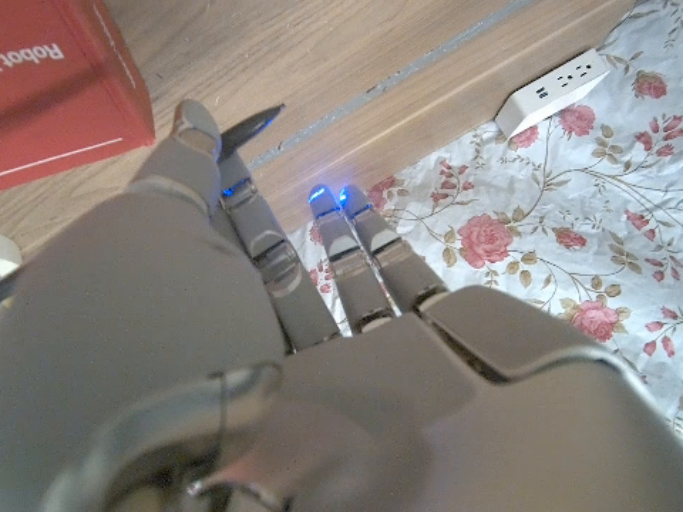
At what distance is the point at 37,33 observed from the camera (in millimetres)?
125

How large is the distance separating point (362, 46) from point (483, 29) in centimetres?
15.4

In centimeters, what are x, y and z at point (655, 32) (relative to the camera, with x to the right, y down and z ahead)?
(46.9, -30.9, 52.8)

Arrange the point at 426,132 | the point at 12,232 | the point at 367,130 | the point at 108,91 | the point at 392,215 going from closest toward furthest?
the point at 108,91
the point at 12,232
the point at 367,130
the point at 426,132
the point at 392,215

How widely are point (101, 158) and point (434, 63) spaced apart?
0.330 metres

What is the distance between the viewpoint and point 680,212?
1.739 feet

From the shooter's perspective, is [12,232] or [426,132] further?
[426,132]

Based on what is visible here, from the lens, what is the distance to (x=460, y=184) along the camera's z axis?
0.576m

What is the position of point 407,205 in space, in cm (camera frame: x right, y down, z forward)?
(11.4, -8.1, 57.6)

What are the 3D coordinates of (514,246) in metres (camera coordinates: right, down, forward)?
(0.267, -0.013, 0.522)

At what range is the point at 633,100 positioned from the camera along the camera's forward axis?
1.801ft

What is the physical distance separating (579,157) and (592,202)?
0.244 ft

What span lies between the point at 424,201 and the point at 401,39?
0.303 meters

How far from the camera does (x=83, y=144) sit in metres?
0.178

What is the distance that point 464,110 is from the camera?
506 mm

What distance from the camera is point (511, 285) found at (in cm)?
51.1

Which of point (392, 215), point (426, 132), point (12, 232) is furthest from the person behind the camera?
point (392, 215)

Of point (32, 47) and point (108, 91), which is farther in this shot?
point (108, 91)

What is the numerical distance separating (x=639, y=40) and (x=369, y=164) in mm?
449

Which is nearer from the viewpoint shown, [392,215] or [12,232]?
[12,232]

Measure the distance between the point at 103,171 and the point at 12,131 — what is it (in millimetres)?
107

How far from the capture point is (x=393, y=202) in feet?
1.916

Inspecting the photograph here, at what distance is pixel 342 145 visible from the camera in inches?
16.43
